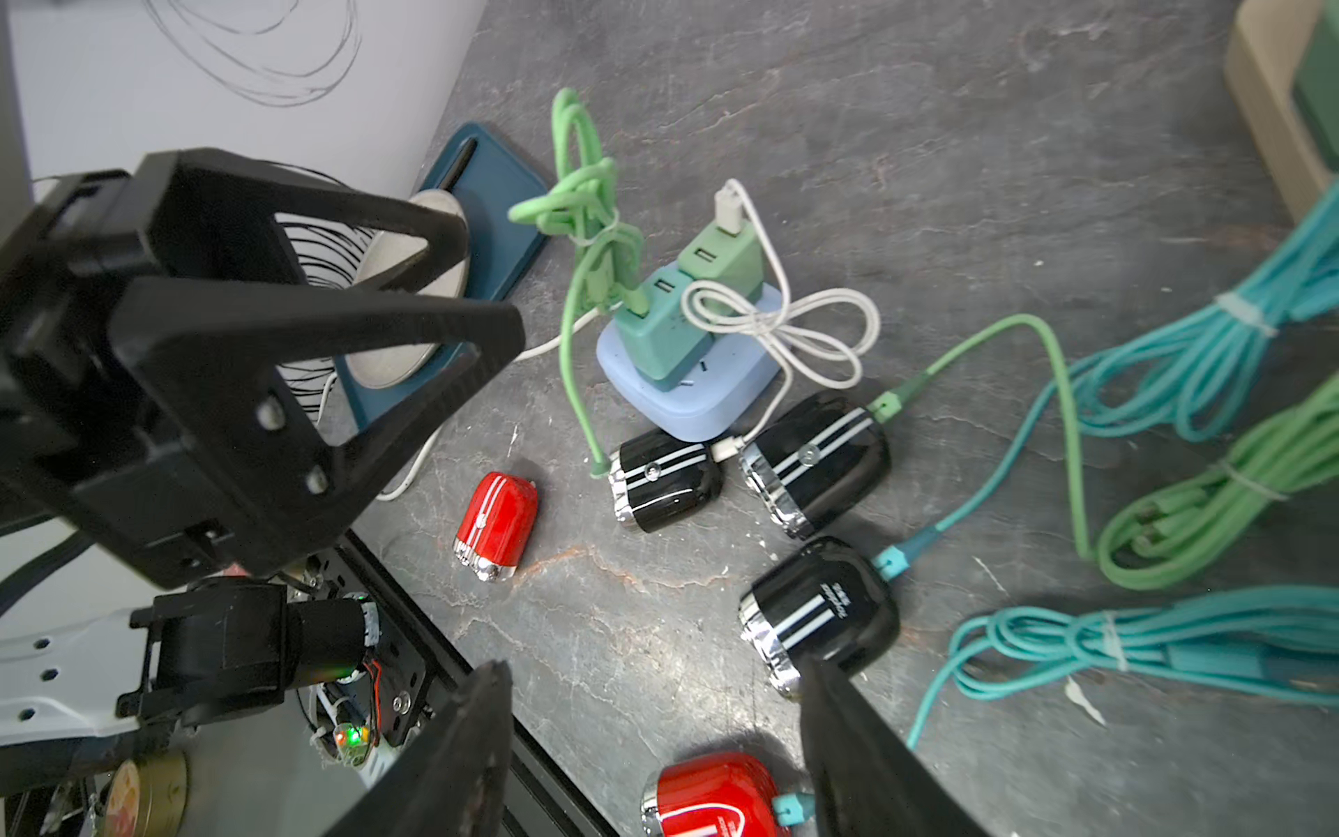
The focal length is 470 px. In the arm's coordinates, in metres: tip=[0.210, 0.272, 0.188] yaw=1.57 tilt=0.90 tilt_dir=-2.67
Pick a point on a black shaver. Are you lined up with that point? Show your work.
Black shaver: at (818, 616)
Going straight down, the gripper lands at: (817, 624)
Error right in the image ≈ 0.001 m
Error up in the image ≈ 0.004 m
Image right, in the arm's axes = (cos(yaw), sin(yaw)) = (cos(1.57), sin(1.57)) = (0.001, 1.000)
Image up, in the arm's axes = (-sin(yaw), cos(yaw)) = (-1.000, 0.001)
Move = error right × image right + error up × image up = 0.001 × (0.001, 1.000) + 0.004 × (-1.000, 0.001) = (-0.004, 0.001) m
Goal = tip + move = (0.210, 0.272) + (-0.004, 0.001) = (0.206, 0.273) m
Length of the move = √((-0.004)² + 0.001²) = 0.004 m
Lined up (within 0.02 m)? 0.004 < 0.02, so yes
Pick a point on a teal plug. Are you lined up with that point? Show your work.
Teal plug: at (793, 804)
Going straight down, the gripper lands at: (817, 624)
Error right in the image ≈ -0.021 m
Error up in the image ≈ -0.075 m
Image right, in the arm's axes = (cos(yaw), sin(yaw)) = (cos(1.57), sin(1.57)) = (0.001, 1.000)
Image up, in the arm's axes = (-sin(yaw), cos(yaw)) = (-1.000, 0.001)
Move = error right × image right + error up × image up = -0.021 × (0.001, 1.000) + (-0.075) × (-1.000, 0.001) = (0.075, -0.021) m
Goal = tip + move = (0.210, 0.272) + (0.075, -0.021) = (0.285, 0.251) m
Length of the move = √(0.075² + (-0.021)²) = 0.078 m
Lined up (within 0.02 m)? 0.078 ≥ 0.02, so no
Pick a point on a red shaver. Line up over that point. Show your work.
Red shaver: at (713, 797)
Going straight down, the gripper lands at: (817, 624)
Error right in the image ≈ -0.057 m
Error up in the image ≈ -0.075 m
Image right, in the arm's axes = (cos(yaw), sin(yaw)) = (cos(1.57), sin(1.57)) = (0.001, 1.000)
Image up, in the arm's axes = (-sin(yaw), cos(yaw)) = (-1.000, 0.001)
Move = error right × image right + error up × image up = -0.057 × (0.001, 1.000) + (-0.075) × (-1.000, 0.001) = (0.075, -0.057) m
Goal = tip + move = (0.210, 0.272) + (0.075, -0.057) = (0.285, 0.215) m
Length of the move = √(0.075² + (-0.057)²) = 0.094 m
Lined up already (within 0.02 m)? 0.094 ≥ 0.02, so no
